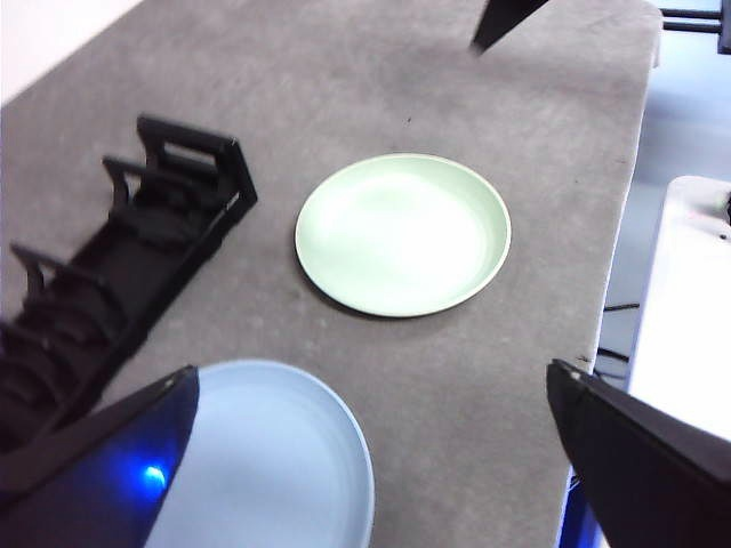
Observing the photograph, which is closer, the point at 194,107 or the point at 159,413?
the point at 159,413

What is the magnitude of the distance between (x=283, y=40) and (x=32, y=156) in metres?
0.36

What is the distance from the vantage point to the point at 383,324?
0.45 metres

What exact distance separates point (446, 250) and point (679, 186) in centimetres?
24.7

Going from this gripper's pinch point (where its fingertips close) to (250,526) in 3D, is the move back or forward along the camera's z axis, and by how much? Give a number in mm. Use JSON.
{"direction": "forward", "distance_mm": 222}

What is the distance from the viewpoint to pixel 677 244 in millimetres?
477

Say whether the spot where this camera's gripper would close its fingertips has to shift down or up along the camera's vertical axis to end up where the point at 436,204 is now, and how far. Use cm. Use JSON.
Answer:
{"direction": "up", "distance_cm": 9.8}

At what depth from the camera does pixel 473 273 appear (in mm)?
469

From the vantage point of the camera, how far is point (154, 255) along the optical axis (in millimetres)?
508

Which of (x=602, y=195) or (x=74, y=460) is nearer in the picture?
(x=74, y=460)

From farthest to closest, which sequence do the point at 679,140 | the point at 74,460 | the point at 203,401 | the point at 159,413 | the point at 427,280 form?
1. the point at 679,140
2. the point at 427,280
3. the point at 203,401
4. the point at 159,413
5. the point at 74,460

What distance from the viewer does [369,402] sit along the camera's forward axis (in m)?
0.40

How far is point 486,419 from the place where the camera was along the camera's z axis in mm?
389

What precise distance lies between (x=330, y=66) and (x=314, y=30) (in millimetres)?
102

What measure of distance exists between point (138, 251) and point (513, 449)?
389mm

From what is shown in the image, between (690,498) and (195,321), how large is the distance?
1.428ft

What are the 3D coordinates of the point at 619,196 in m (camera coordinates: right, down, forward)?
(0.242, -0.077, 0.513)

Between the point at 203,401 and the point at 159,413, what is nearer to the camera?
the point at 159,413

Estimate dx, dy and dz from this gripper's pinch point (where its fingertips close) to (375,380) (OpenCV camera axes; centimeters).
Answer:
(0.1, 5.8, 28.3)

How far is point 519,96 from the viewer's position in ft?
2.06

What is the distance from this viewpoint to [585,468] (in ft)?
0.38

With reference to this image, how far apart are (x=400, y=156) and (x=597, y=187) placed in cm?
20.2

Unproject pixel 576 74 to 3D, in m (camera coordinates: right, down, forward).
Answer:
(0.250, -0.248, 0.645)

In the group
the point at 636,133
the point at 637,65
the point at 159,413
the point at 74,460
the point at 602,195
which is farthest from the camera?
the point at 637,65

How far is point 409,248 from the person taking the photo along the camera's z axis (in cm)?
49.5

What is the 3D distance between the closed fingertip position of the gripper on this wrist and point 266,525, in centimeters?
27.4

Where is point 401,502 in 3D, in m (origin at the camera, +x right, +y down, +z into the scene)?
(0.019, 0.157, 0.358)
